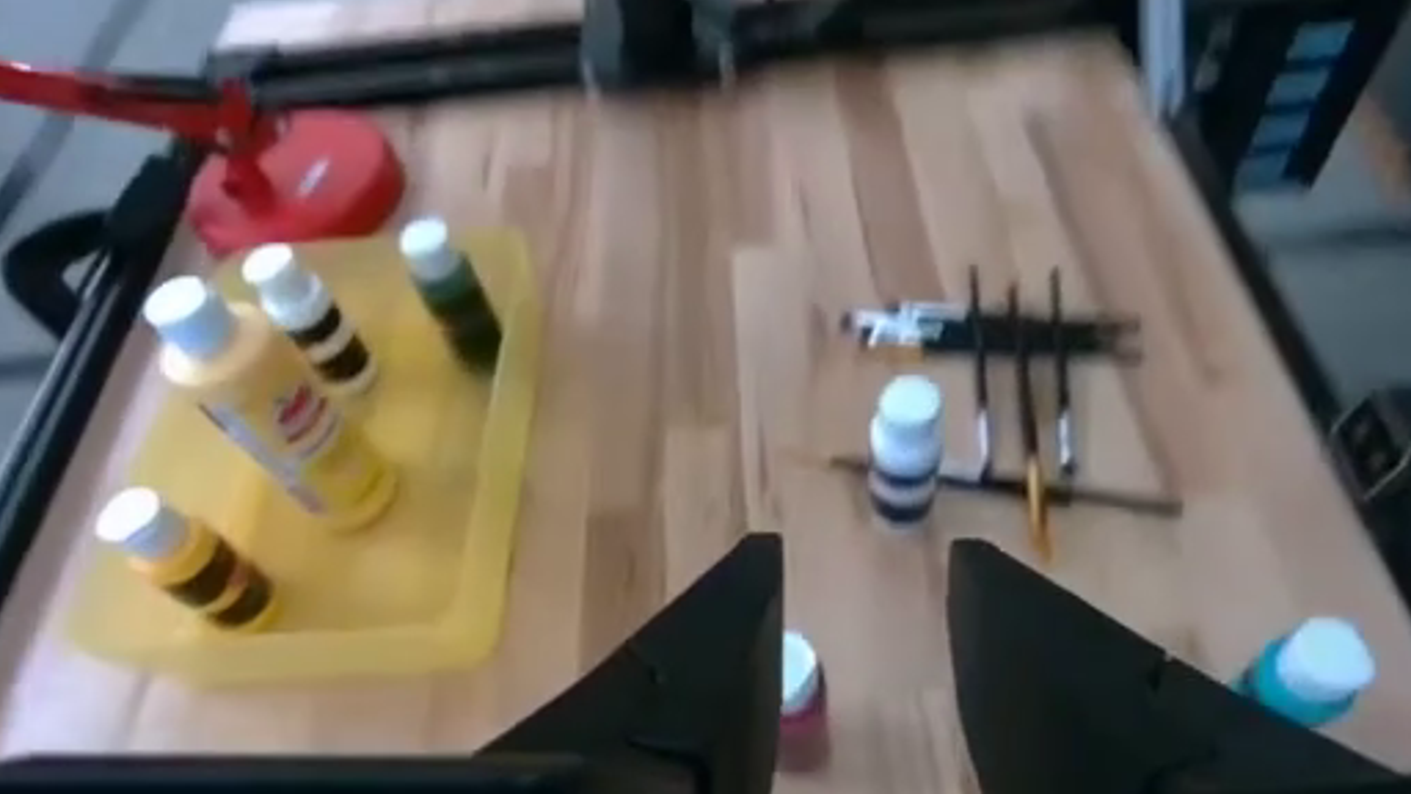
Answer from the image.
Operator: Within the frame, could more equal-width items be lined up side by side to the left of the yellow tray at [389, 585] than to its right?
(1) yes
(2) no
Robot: 2
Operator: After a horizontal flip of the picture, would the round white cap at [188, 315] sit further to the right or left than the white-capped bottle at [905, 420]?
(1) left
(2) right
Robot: 2
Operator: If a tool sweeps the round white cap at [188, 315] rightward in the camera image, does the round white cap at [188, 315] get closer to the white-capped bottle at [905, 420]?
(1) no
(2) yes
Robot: 2
